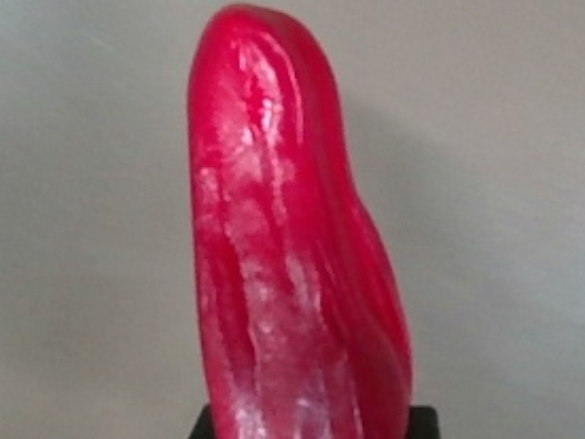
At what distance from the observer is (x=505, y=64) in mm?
263

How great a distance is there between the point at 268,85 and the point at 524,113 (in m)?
0.155

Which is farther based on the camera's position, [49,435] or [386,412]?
[49,435]

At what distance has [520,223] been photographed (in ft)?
0.886

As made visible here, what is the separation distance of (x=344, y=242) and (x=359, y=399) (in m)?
0.025

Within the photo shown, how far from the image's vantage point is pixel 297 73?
0.135 metres

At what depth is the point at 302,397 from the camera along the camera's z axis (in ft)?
0.432

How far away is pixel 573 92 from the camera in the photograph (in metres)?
0.266

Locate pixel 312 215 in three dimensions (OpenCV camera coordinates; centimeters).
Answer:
(0.3, -0.1, 13.3)

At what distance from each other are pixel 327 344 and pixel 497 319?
0.156 metres

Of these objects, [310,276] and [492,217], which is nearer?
[310,276]

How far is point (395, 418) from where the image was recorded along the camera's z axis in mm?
135

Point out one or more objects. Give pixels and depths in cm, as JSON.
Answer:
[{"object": "chili pepper", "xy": [295, 336], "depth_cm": 13.2}]

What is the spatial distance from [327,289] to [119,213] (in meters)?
0.142

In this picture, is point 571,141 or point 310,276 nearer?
point 310,276

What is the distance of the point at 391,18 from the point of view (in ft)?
0.848

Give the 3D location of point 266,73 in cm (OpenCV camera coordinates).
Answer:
(-0.4, -2.4, 13.4)

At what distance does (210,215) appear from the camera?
5.35 inches
